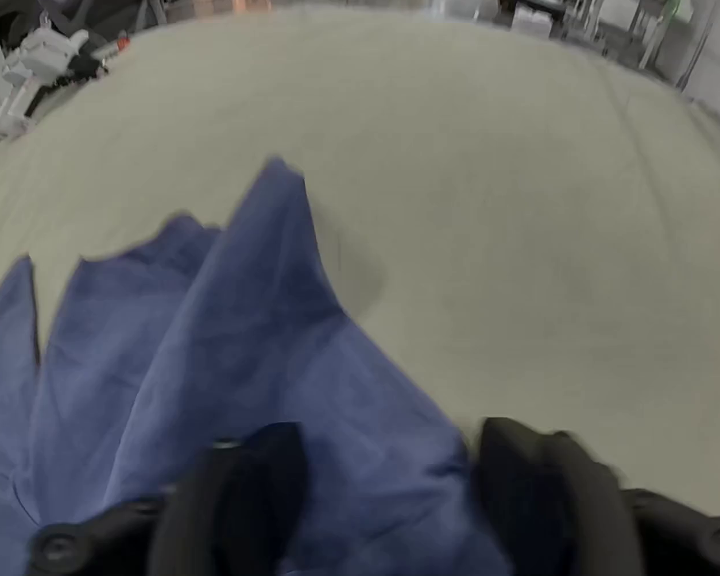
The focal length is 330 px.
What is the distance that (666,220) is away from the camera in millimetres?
164

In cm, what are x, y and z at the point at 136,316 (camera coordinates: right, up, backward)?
(-15.1, -2.0, -18.8)

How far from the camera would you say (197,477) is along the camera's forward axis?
0.089 m

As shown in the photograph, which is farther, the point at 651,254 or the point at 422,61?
the point at 422,61

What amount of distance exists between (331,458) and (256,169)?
0.581 ft

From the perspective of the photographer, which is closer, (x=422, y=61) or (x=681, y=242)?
(x=681, y=242)

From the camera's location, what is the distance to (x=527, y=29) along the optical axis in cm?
185.1

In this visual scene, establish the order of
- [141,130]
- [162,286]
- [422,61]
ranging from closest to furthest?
[162,286]
[141,130]
[422,61]

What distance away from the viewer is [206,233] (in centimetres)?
17.7

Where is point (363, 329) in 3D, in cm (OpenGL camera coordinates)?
(0.1, -1.8, -13.7)

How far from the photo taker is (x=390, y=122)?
22.3 cm

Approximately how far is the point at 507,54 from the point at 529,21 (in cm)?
262.7

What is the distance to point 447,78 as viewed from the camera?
0.268 metres

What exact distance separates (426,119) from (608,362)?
206mm

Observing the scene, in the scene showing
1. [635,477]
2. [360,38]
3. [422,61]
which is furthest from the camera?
[360,38]

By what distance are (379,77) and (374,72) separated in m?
0.016

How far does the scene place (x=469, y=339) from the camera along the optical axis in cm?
13.2

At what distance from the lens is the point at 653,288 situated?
13.7cm

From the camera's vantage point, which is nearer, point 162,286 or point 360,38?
point 162,286

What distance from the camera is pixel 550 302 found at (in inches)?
5.44

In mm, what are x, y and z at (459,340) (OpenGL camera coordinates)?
(41, -23, -132)

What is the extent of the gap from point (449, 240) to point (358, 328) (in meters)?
0.065

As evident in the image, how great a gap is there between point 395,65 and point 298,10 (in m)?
0.405
